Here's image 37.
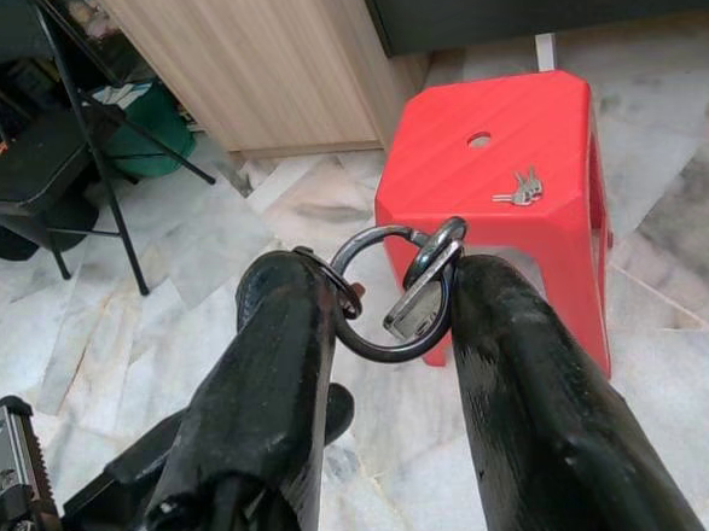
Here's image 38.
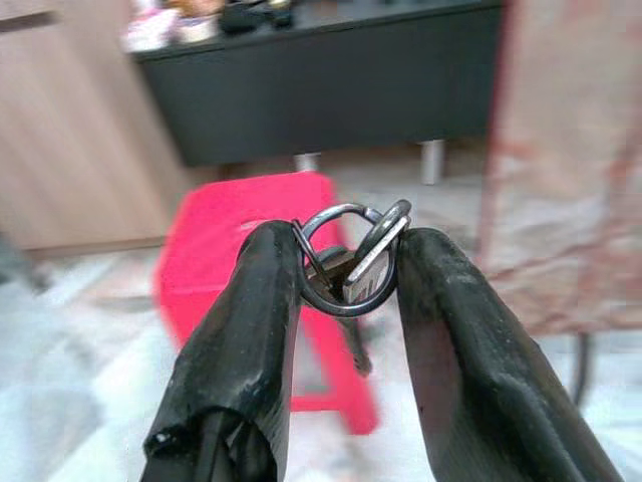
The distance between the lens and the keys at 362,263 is 8.8 centimeters.
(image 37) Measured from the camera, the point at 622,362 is 88.5 centimeters away.
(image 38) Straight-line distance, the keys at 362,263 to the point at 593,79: 44.1 centimeters.
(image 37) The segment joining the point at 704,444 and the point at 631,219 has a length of 45.7 centimeters.
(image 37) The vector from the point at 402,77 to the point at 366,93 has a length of 21.8 centimeters.
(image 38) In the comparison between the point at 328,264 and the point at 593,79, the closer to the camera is the point at 328,264.
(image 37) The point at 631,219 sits 102.6 centimeters from the camera.
